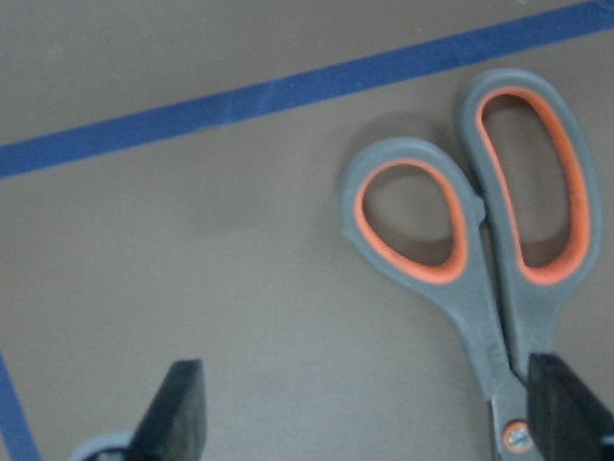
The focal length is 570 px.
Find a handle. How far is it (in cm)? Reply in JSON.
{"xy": [535, 293], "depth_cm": 17.8}
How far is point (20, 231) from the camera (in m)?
0.179
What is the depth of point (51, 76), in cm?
17.2
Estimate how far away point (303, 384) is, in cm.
19.2
